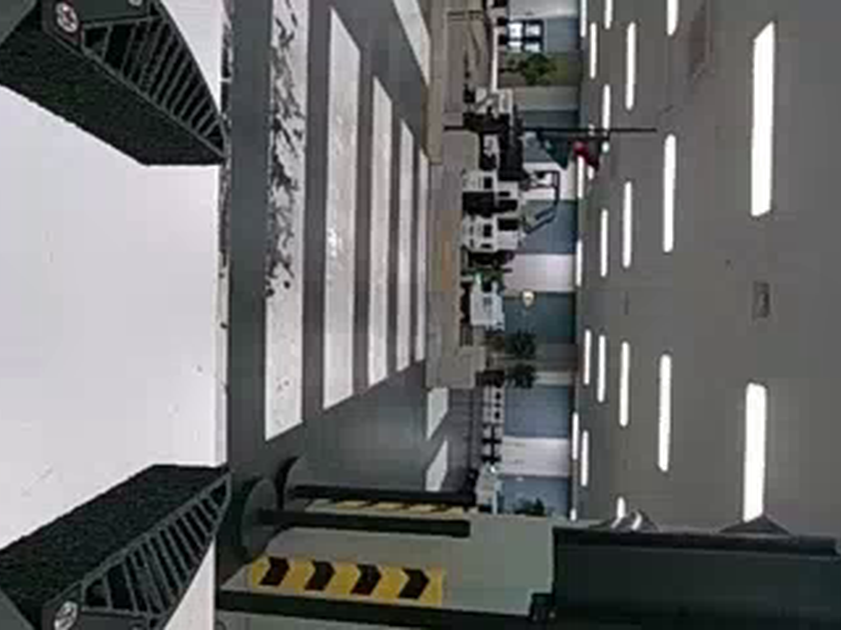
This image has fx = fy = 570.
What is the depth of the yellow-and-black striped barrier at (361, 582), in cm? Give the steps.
True span ≈ 76.2 cm
Edges: (250, 573), (441, 589)
Span in pixels = √((441 - 250)² + (589 - 573)²) = 192 px
Depth = focal length × true span / span in pixels = 570 × 76.2 / 192 = 226.2 cm
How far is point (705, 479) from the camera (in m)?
4.803
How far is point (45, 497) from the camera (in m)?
0.385
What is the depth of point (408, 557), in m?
2.374
